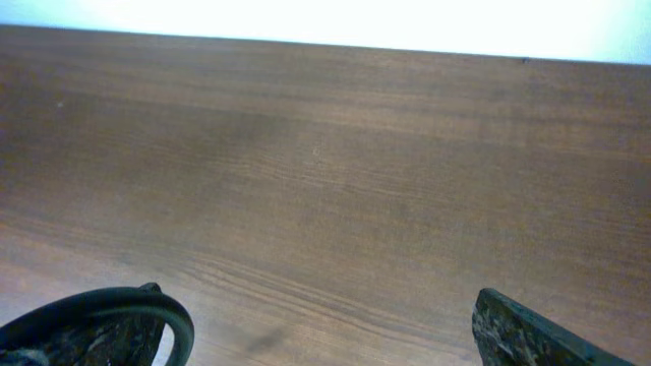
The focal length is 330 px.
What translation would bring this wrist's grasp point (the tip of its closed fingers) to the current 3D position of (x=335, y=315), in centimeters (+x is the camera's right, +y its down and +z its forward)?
(1.6, 13.1, 31.5)

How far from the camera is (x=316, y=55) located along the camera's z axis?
1.814ft

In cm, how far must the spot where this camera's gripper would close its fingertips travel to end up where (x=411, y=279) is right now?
34.2

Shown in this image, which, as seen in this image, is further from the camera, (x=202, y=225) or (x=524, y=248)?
(x=202, y=225)

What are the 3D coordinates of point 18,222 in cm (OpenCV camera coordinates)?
(-51.4, 6.7, 55.3)

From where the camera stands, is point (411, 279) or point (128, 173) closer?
point (411, 279)

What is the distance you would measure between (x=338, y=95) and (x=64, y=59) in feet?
1.931

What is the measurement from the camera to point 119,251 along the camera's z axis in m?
0.498

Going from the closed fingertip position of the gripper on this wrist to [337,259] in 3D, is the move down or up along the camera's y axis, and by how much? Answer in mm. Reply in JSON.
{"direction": "down", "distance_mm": 66}

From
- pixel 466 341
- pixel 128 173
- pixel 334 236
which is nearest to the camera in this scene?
pixel 466 341

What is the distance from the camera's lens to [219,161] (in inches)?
20.40

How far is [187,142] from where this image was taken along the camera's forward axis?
1.777 ft

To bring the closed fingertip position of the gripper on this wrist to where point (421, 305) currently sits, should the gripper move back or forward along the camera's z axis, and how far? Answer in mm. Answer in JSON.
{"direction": "forward", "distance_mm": 300}

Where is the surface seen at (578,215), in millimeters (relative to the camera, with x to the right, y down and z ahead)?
(310, 39, 396)

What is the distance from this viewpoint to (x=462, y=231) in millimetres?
415

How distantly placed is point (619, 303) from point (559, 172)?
15.8cm

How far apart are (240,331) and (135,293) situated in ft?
1.262

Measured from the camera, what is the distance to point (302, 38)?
1.845 ft

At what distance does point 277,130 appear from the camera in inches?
20.36

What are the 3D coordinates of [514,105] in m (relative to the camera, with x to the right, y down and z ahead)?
(0.268, -0.108, 0.458)

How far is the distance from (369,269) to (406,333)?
8.4 cm

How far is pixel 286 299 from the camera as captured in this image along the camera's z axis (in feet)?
1.402

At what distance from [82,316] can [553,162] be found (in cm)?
50.0

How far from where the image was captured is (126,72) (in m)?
0.626

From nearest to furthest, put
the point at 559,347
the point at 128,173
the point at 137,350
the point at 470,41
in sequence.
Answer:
1. the point at 559,347
2. the point at 137,350
3. the point at 470,41
4. the point at 128,173

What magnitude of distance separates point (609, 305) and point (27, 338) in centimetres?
48.7
